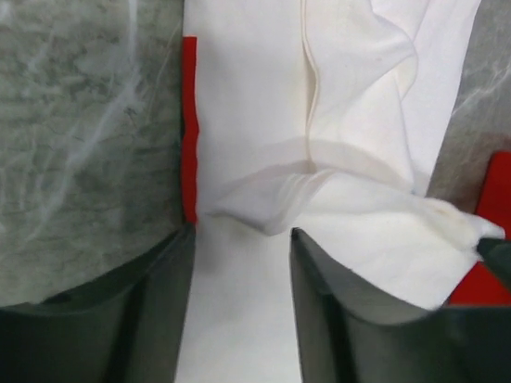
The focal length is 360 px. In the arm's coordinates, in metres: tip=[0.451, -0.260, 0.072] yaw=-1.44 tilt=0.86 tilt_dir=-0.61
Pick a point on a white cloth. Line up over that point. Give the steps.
White cloth: pixel (328, 70)
Where the gripper would land: (187, 204)
Offset right in the image ≈ 0.082 m
Offset up in the image ≈ 0.067 m
Image right, in the arm's axes = (cos(yaw), sin(yaw)) = (cos(-1.44), sin(-1.44)) = (0.130, -0.991)
Image up, in the arm's axes = (-sin(yaw), cos(yaw)) = (0.991, 0.130)
Move = offset right × image right + offset up × image up = 0.082 × (0.130, -0.991) + 0.067 × (0.991, 0.130) = (0.077, -0.073) m
Target = tip + move = (0.451, -0.260) + (0.077, -0.073) = (0.528, -0.333) m
Length of the move = √(0.077² + (-0.073)²) = 0.106 m
Lined up already (within 0.02 m)? 0.106 ≥ 0.02, so no
